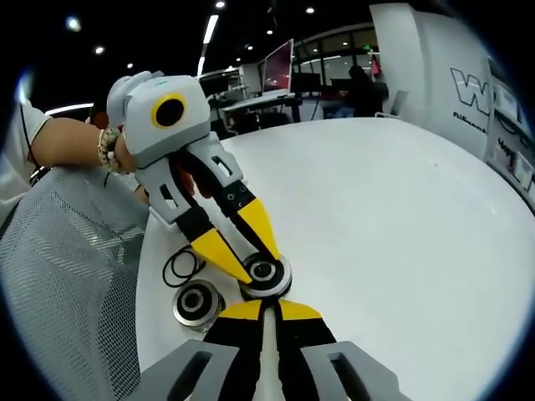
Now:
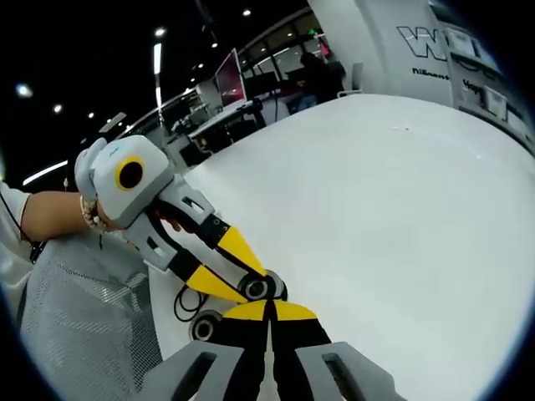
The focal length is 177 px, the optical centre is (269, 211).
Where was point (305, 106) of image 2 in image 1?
[341, 115]
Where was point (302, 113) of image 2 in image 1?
[340, 119]
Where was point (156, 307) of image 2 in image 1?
[144, 265]
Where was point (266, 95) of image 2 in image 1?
[306, 94]
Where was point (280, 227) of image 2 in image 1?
[298, 218]
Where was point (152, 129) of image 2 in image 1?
hidden
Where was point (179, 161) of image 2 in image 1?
hidden
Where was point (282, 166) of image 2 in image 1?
[311, 162]
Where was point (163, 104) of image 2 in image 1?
[203, 74]
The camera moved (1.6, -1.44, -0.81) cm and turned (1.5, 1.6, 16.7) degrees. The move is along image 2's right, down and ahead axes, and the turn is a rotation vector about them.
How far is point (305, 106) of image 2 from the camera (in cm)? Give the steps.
Match in image 1: (341, 115)
Lens distortion: too large to triangulate
Estimated depth ≈ 169.1 cm
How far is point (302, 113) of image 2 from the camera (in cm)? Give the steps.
Match in image 1: (340, 119)
Lens distortion: too large to triangulate
Estimated depth ≈ 63.7 cm
